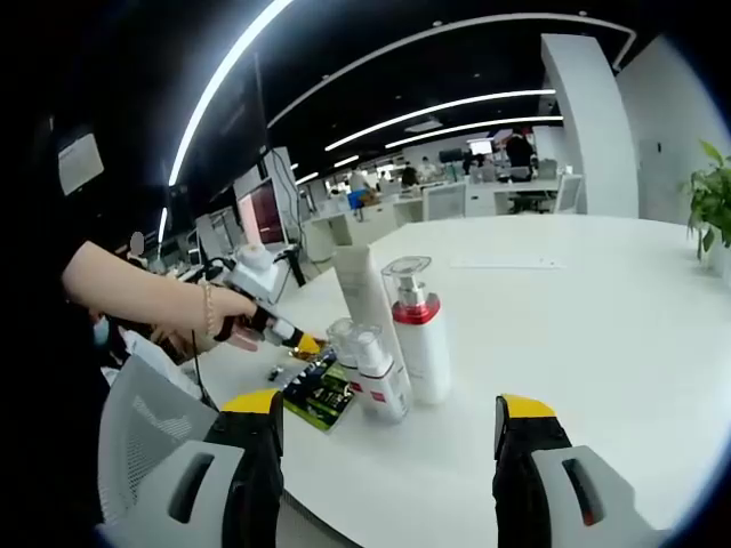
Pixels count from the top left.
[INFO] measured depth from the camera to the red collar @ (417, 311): 7.9 in
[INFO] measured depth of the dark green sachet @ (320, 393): 11.9 in
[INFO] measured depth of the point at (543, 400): 7.7 in
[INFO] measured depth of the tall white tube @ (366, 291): 8.9 in
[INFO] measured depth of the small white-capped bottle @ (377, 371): 8.0 in
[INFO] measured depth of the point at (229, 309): 10.6 in
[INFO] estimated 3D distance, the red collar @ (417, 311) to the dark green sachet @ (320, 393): 7.9 in
